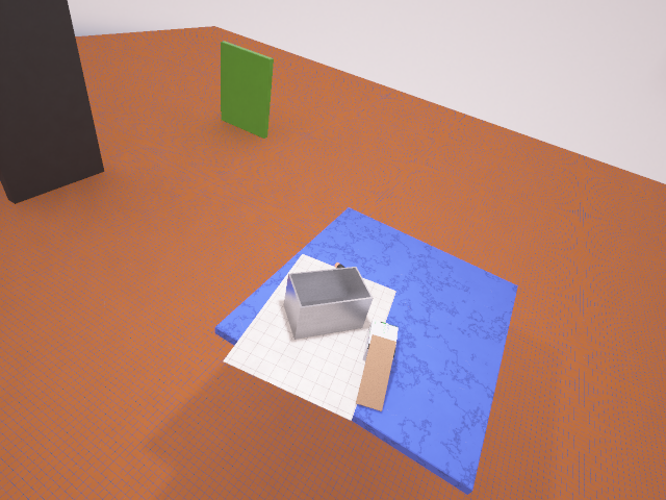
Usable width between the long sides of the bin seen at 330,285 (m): 0.104 m
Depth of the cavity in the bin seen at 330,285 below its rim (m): 0.110 m
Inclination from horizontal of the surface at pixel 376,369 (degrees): 24 deg
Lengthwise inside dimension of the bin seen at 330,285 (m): 0.175 m
